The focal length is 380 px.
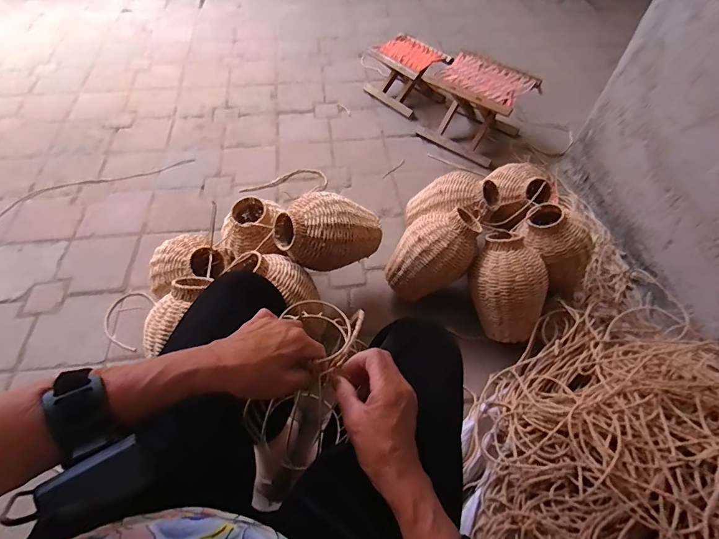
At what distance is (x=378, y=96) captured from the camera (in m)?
1.646

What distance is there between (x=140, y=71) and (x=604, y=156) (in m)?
1.916

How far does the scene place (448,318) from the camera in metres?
1.023

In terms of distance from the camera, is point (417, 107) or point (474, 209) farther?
point (417, 107)

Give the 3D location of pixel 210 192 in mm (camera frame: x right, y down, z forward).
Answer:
(-510, -264, 1292)

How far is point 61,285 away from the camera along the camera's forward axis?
104.6cm

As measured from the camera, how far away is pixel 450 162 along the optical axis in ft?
4.592

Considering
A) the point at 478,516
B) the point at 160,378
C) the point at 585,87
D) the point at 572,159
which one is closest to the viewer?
the point at 160,378

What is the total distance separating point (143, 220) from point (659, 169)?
1.530 metres

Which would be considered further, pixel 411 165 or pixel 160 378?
pixel 411 165

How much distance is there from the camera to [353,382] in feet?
1.321

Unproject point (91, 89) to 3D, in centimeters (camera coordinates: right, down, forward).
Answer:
(-117.1, -78.7, 164.8)

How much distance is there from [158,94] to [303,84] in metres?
0.616

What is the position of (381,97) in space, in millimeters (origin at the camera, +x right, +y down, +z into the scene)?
(98, -751, 1646)

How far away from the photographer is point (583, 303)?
3.381ft

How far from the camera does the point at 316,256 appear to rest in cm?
81.8

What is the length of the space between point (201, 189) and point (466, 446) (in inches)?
44.17

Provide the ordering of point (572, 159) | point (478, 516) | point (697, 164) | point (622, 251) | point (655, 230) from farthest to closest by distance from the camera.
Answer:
point (572, 159) → point (622, 251) → point (655, 230) → point (697, 164) → point (478, 516)

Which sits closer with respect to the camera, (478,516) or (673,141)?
(478,516)

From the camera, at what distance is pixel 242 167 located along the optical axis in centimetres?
135.7

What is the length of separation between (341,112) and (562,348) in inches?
48.54

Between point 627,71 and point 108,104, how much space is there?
1.879 meters

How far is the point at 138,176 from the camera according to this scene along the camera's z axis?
131.8 cm
